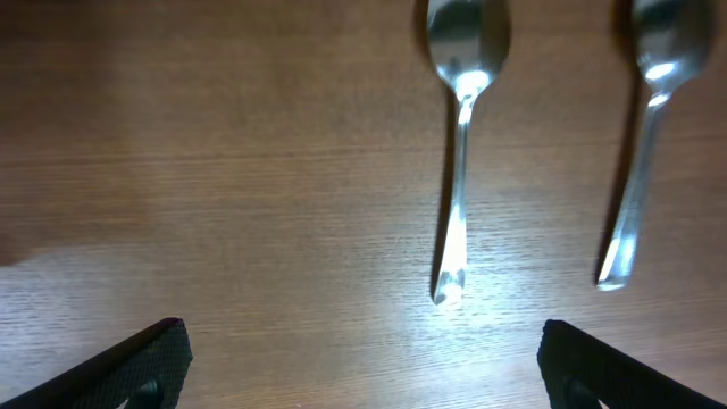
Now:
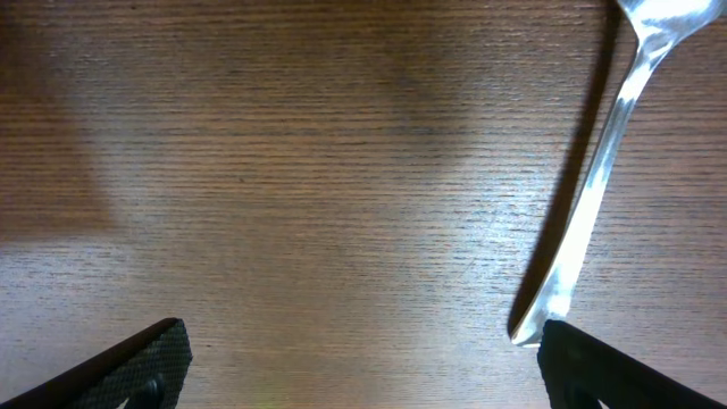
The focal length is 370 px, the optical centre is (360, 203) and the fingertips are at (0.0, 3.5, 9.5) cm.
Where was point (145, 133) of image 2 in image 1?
[180, 158]
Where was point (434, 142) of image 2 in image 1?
[365, 158]
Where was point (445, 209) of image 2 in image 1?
[376, 203]
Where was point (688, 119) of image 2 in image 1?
[504, 139]
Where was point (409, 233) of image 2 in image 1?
[354, 221]
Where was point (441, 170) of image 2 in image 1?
[371, 176]
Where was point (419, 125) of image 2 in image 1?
[355, 148]
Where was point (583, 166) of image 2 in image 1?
[454, 169]
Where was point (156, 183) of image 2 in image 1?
[182, 193]
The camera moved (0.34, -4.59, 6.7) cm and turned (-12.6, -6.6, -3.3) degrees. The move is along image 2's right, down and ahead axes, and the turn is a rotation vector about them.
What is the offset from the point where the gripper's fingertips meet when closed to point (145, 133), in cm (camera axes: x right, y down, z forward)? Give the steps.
In image 1: (180, 158)
Lens distortion: small
With the camera's turn undone = (180, 158) rotated by (12.6, 6.6, 3.3) degrees = (227, 67)
Disparity in x = 227 - 145 = 82 px
Pixels from centre = 227 - 360 = -133 px
Depth = (focal length * move right - pixels from centre * move ahead) / disparity = (370 * 0.34 - (-133) * 6.7) / 82 = (125.8 - (-891.1)) / 82 = 1016.9 / 82 = 12.4 cm
Right of the camera = (x - centre x) * depth / focal length = (145 - 360) * 12.4 / 370 = -7.2 cm
Down from the camera = (y - centre y) * depth / focal length = (133 - 203) * 12.4 / 370 = -2.3 cm
Offset = (right, down, depth) - fingertips = (-7.2, -2.3, 12.4) - (0.0, 3.5, 9.5) = (-7.2, -5.8, 2.9) cm
Between the fingers? no
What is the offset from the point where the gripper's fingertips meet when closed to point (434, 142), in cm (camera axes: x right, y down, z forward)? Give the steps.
In image 1: (365, 158)
Lens distortion: small
With the camera's turn undone = (365, 158) rotated by (12.6, 6.6, 3.3) degrees = (415, 73)
Disparity in y = 73 - 142 = -69 px
Pixels from centre = 73 - 203 = -130 px
Depth = (focal length * move down - pixels from centre * move ahead) / disparity = (370 * (-4.59) - (-130) * 6.7) / (-69) = (-1698.3 - (-871)) / (-69) = -827.3 / (-69) = 12.0 cm
Right of the camera = (x - centre x) * depth / focal length = (434 - 360) * 12.0 / 370 = 2.4 cm
Down from the camera = (y - centre y) * depth / focal length = (142 - 203) * 12.0 / 370 = -2.0 cm
Offset = (right, down, depth) - fingertips = (2.4, -2.0, 12.0) - (0.0, 3.5, 9.5) = (2.4, -5.5, 2.5) cm
Between the fingers? no
